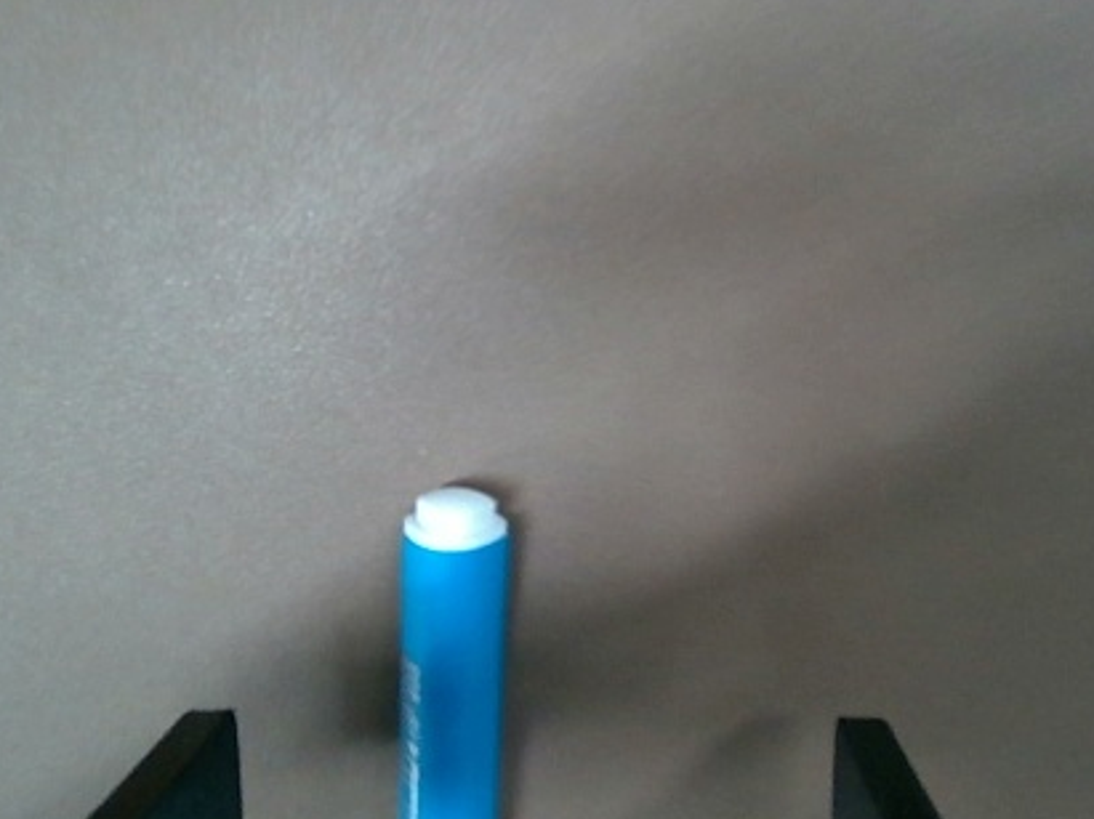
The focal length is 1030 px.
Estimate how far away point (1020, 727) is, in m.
0.164
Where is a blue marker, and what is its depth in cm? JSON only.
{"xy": [456, 764], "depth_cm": 15.9}
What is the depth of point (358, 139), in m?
0.154
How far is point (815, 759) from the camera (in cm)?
16.6
